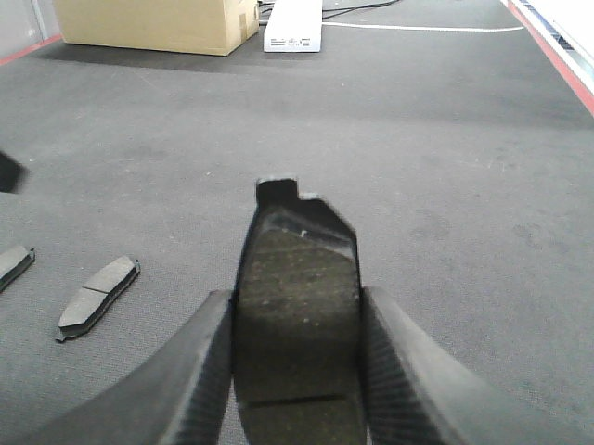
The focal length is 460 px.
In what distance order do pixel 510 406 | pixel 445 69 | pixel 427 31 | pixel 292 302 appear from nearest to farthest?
pixel 510 406
pixel 292 302
pixel 445 69
pixel 427 31

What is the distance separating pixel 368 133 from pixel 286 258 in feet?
2.249

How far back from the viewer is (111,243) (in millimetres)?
543

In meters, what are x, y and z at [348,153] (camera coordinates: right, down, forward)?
(0.083, -0.085, 0.716)

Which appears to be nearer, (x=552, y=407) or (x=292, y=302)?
(x=292, y=302)

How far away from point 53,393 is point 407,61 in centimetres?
97.3

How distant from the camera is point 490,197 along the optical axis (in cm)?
61.1

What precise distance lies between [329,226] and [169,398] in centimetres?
5.9

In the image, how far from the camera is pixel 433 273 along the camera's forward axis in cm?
49.5

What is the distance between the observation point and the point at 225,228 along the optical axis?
1.846ft

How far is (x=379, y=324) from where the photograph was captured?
98 mm

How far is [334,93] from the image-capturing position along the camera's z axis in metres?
0.926

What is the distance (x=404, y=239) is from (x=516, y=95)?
0.535m

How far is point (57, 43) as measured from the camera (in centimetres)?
123.6

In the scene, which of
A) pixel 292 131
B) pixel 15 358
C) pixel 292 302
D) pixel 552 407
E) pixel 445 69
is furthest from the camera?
pixel 445 69

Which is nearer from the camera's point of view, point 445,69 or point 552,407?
point 552,407

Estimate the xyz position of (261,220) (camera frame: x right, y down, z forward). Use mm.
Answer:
(-9, 3, 115)

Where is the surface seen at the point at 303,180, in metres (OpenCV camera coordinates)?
(0.011, -0.039, 0.645)

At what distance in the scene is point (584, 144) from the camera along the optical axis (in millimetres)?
732

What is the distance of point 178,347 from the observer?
0.296 feet

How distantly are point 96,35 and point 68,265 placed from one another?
865 mm

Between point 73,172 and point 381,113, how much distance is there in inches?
20.62

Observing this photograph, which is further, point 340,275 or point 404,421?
point 340,275
